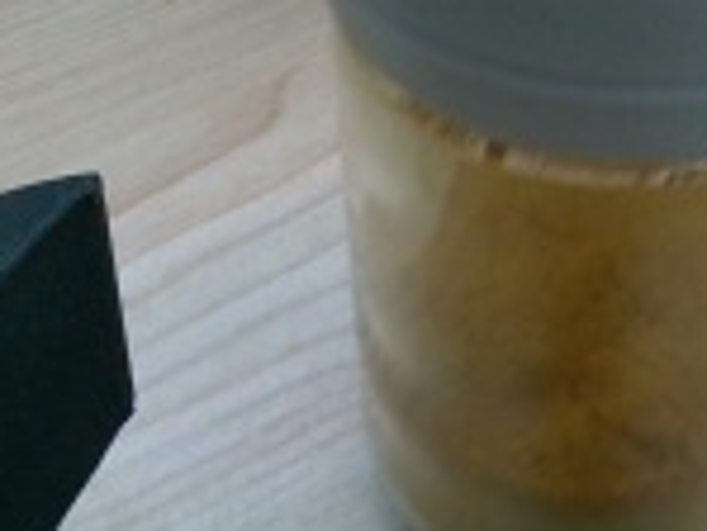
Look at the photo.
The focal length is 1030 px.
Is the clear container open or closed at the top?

It's closed, with a grey lid on top.

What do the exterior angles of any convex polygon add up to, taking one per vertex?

They always add up to 360 degrees.

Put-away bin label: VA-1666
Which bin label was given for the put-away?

VA-1666

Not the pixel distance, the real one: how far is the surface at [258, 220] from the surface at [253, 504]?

0.060 m

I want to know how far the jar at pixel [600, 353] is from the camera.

0.115 m

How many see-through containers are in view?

Just one.

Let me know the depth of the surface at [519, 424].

0.128 m

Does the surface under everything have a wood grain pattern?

Yes, it does.

